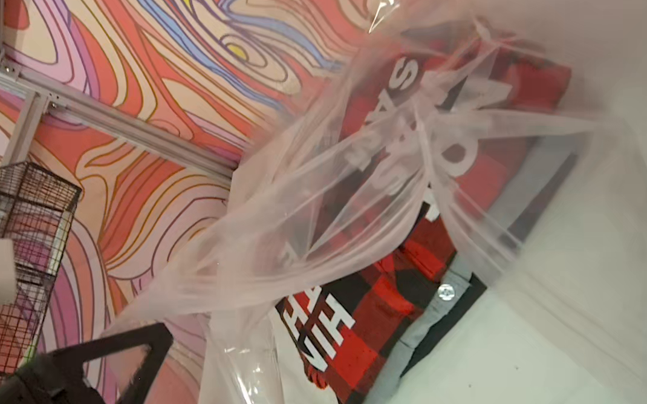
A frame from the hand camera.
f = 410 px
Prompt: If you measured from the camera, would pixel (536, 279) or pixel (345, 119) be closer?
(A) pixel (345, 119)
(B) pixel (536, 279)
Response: (B)

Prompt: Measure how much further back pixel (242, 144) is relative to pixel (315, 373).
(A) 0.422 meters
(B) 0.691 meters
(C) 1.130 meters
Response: (A)

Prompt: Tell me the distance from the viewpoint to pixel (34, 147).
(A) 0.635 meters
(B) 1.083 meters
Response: (A)

